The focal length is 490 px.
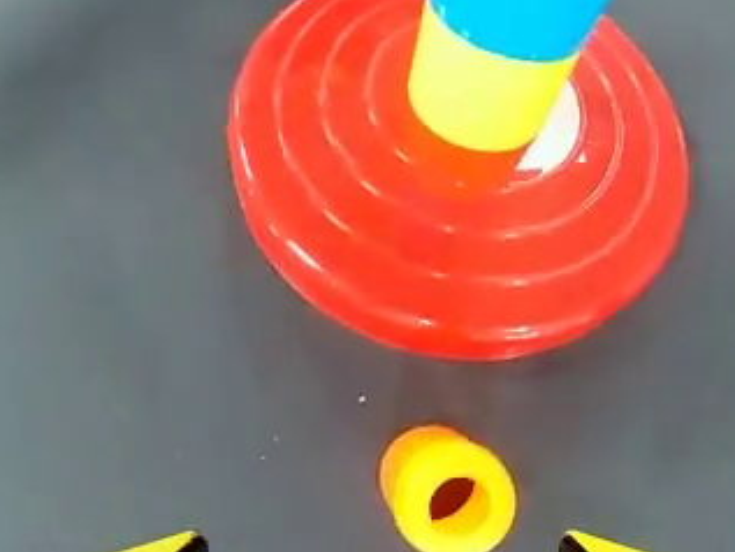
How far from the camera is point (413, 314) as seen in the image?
13.8 cm

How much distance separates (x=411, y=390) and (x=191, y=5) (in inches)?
7.96

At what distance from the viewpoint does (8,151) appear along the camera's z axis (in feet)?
0.604

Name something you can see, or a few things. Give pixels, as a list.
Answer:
- upright orange cylinder [448, 492]

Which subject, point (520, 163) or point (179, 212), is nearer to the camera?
point (520, 163)

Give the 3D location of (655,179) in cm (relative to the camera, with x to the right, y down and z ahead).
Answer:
(9.9, -3.8, 15.0)

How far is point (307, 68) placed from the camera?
158 millimetres

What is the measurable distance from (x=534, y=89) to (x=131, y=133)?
0.504 ft

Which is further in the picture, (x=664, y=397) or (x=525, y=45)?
(x=664, y=397)

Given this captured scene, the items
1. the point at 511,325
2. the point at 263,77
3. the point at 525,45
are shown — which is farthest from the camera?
the point at 263,77

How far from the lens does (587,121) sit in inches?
6.03

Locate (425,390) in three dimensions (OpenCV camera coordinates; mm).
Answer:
(19, 37, 154)

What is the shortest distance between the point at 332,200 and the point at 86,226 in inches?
4.07

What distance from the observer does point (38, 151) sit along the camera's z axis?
183 mm

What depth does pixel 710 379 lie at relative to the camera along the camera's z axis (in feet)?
0.506

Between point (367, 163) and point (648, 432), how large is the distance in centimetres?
13.4

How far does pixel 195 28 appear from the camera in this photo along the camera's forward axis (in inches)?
7.69

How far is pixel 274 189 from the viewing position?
0.147 meters
